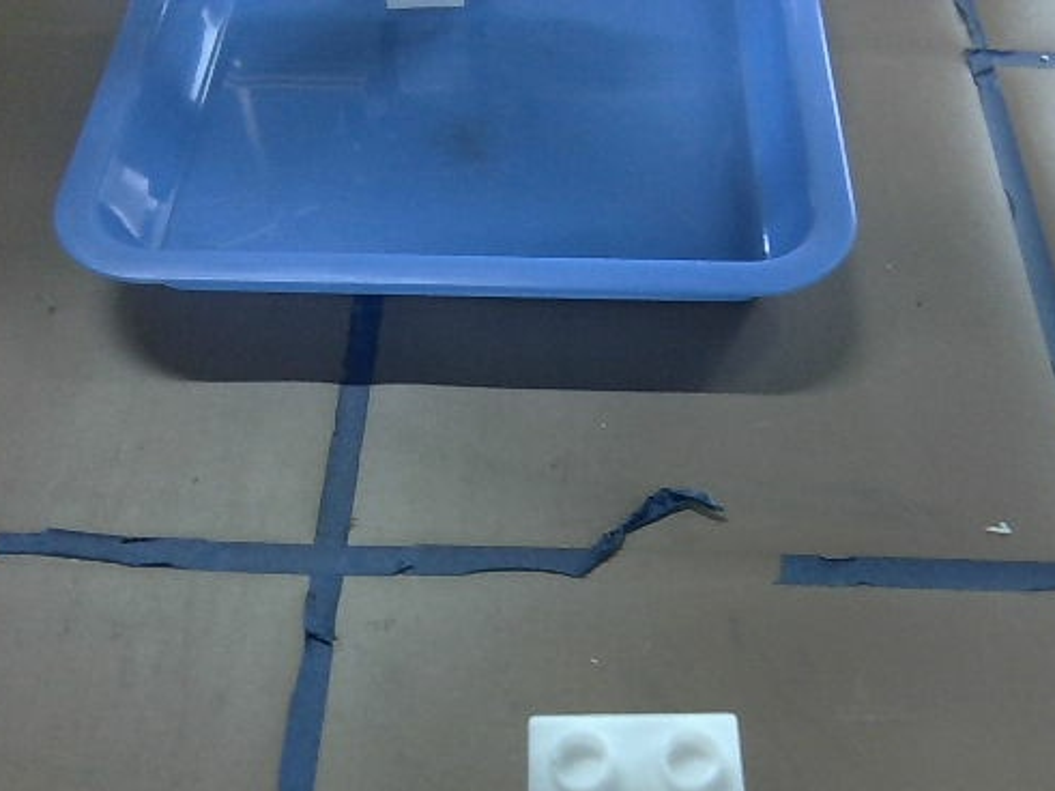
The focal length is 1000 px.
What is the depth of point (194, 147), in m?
0.383
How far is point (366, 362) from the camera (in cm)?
33.4
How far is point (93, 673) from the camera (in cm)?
28.0
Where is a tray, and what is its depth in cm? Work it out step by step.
Pixel: (452, 259)
Edges: (76, 150), (845, 150)
Apparent span = 845 - 76 = 769 px
Physical span ~ 26.1 cm
Distance from the camera = focal length * physical span / apparent span = 1000 * 26.1 / 769 = 33.9 cm
